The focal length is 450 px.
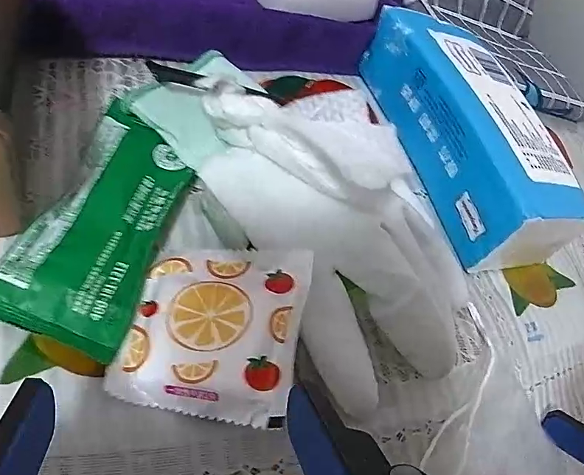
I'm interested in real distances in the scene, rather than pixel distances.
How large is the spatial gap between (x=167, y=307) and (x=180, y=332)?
1.1 centimetres

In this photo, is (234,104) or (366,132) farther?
(234,104)

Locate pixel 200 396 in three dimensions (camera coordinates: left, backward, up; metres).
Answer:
(0.028, -0.138, -0.051)

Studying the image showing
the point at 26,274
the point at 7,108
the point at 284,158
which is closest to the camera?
the point at 7,108

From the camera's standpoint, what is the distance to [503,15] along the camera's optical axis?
0.473 meters

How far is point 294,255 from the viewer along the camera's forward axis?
16.2 cm

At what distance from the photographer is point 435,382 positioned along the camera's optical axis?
0.620 feet

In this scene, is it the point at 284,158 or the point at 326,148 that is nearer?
the point at 326,148

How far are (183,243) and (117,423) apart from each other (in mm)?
78

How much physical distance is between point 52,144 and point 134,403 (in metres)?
0.125

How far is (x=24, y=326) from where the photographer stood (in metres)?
0.133

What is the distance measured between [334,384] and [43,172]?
0.150m

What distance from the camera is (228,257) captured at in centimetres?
16.4

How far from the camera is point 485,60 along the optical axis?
10.47 inches

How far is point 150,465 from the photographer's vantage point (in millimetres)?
129

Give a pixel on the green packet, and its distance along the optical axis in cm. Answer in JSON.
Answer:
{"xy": [91, 231], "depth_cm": 16.1}

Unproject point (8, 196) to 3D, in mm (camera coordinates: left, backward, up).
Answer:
(98, -137, 16)

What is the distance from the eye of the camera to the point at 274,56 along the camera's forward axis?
0.262 meters

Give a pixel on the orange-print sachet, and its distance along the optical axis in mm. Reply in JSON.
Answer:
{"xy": [215, 335], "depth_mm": 147}
